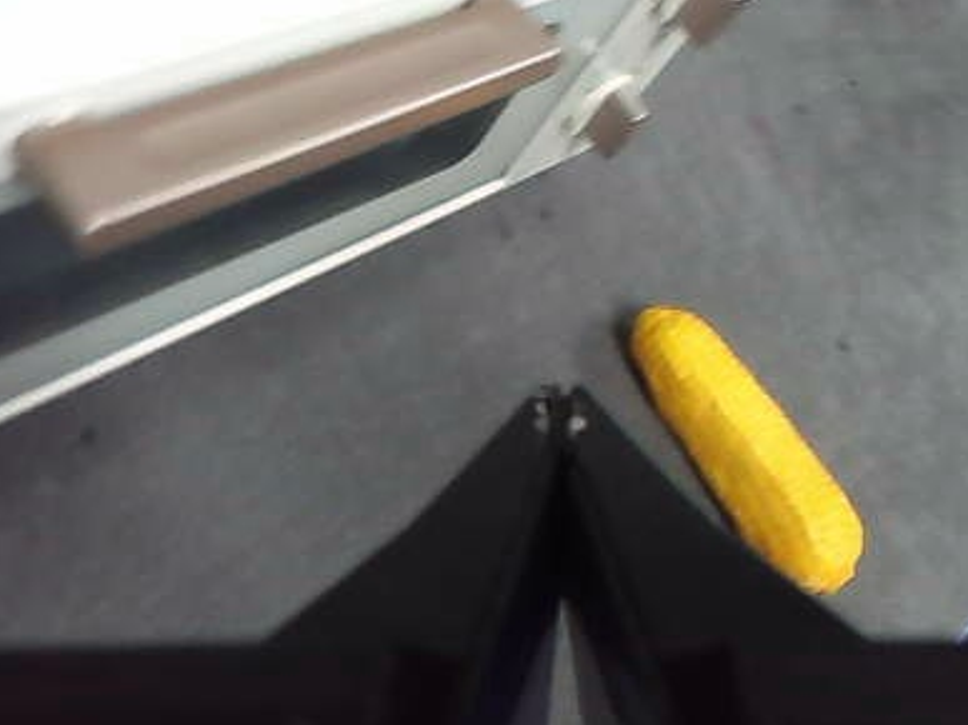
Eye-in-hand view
The actual length of the yellow corn is close to 13 cm.
Edge to edge, the yellow corn spans 4 cm.
